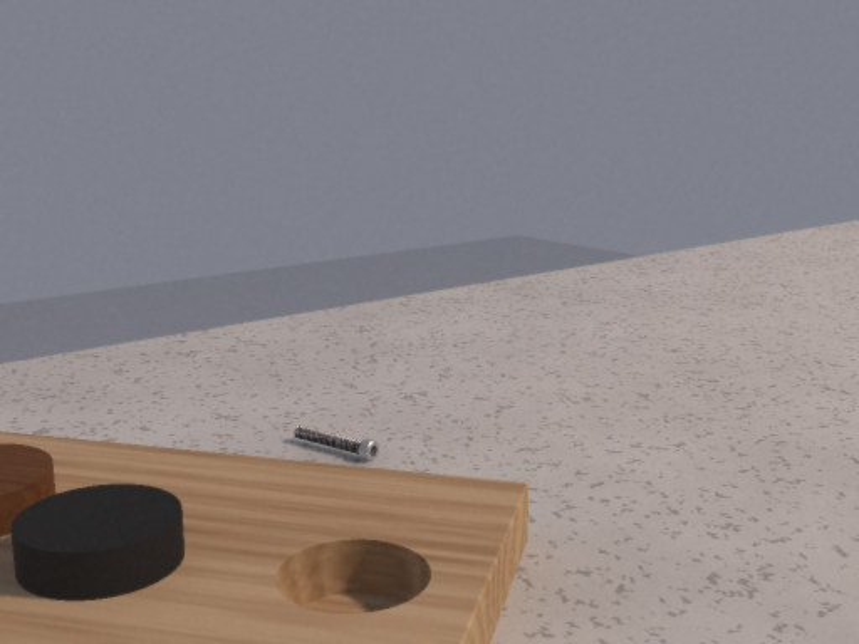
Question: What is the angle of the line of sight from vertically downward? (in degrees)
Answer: 76

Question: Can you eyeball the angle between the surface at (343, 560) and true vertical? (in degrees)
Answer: 0

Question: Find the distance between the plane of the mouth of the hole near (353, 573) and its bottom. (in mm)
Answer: 12

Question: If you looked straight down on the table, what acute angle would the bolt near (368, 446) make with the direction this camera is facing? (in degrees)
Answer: 55

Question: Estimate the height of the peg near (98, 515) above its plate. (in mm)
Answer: 10

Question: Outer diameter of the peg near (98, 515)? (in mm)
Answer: 32

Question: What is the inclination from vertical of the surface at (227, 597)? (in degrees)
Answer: 90

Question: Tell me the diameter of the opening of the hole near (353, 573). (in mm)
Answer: 30

